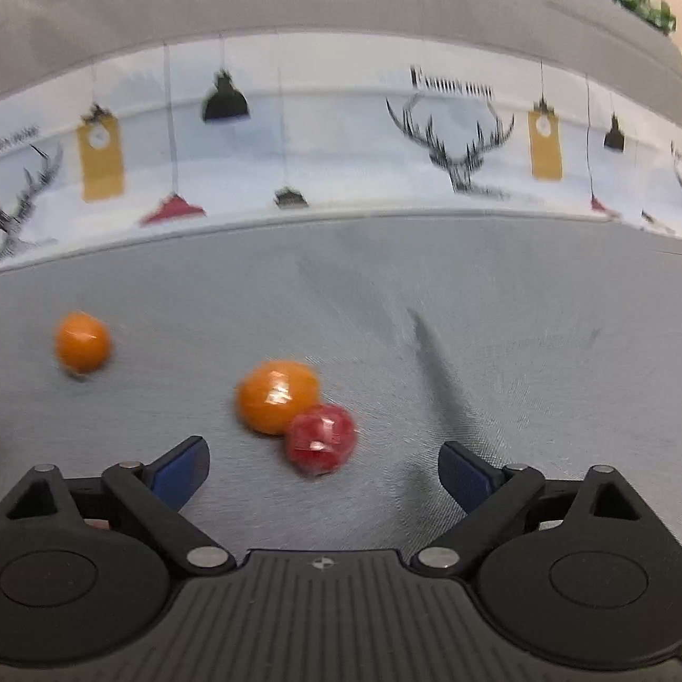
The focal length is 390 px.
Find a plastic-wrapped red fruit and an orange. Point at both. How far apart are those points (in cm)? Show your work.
Plastic-wrapped red fruit: pixel (321, 441), depth ≈ 15.7 cm
Orange: pixel (280, 389), depth ≈ 17.6 cm
Gap across the image ≈ 2.7 cm
Depth gap = 17.6 - 15.7 = 1.9 cm
Total distance = sqrt(gap across the image^2 + depth gap^2) = sqrt(2.7^2 + 1.9^2) = 3.3 cm
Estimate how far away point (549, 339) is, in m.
0.23
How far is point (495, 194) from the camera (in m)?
0.44
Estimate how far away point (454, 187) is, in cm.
45.4
